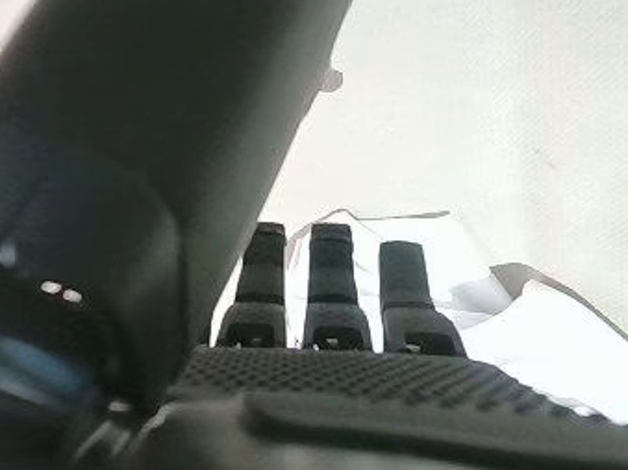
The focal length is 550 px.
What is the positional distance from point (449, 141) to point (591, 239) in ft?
0.306

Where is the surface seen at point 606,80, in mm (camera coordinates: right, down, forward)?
(141, -76, 292)

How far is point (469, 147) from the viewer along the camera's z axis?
0.347 metres

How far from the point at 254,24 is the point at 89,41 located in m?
0.017

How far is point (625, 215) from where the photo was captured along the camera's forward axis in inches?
12.49

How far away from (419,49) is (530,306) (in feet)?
0.568

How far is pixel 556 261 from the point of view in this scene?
352 mm

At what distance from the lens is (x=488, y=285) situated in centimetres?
38.9

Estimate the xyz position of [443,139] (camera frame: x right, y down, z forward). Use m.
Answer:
(0.078, -0.059, 0.354)

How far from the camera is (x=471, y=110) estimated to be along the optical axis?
1.100 ft

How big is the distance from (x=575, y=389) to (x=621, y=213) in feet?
0.415

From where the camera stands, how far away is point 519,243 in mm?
359

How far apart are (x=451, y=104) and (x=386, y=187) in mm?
76

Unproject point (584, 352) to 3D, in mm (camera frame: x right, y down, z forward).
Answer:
(161, 70, 369)

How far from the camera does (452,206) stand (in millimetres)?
373

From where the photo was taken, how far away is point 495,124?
0.332 metres

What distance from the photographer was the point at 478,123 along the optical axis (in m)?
0.337
